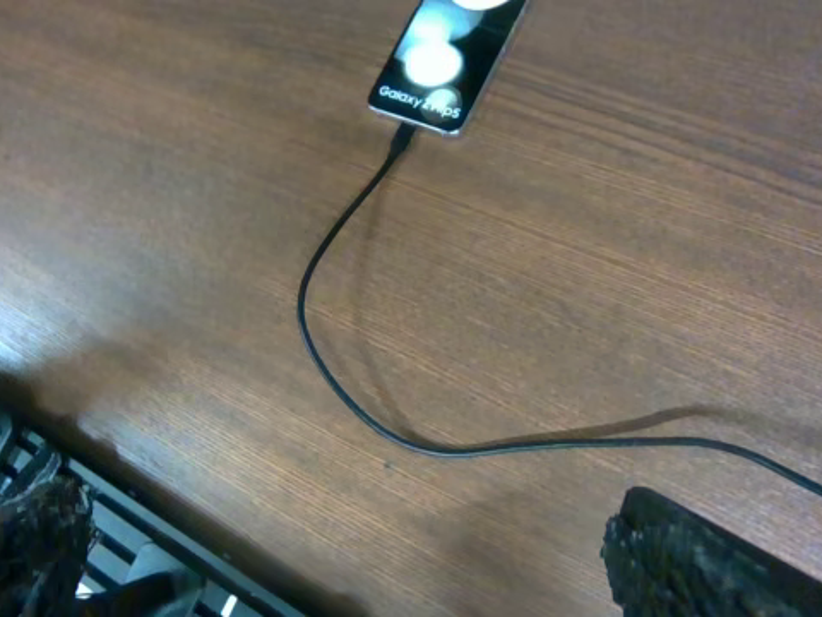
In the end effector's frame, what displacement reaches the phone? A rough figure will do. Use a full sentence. The end effector reaches the phone with its fingertips after moving 5 centimetres to the right, 6 centimetres up and 34 centimetres forward.
